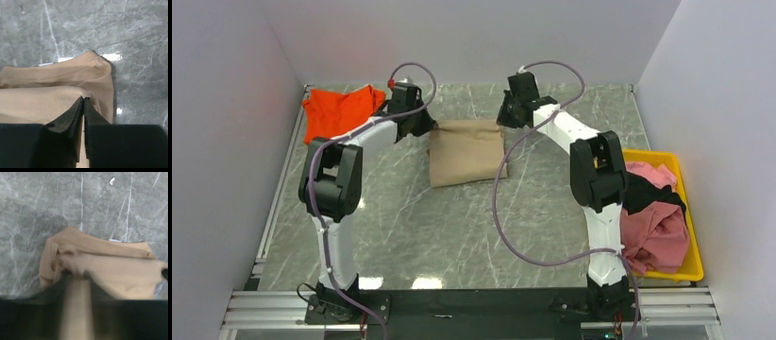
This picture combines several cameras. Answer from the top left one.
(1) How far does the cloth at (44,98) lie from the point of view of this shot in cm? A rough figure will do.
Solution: roughly 18 centimetres
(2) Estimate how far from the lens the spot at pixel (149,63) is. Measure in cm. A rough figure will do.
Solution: roughly 16 centimetres
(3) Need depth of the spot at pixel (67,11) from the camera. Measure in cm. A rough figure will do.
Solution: roughly 19 centimetres
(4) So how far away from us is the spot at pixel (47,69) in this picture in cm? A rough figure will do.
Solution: roughly 22 centimetres
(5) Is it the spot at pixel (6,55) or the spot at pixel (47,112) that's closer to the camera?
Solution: the spot at pixel (47,112)
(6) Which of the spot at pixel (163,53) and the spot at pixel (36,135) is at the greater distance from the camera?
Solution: the spot at pixel (163,53)
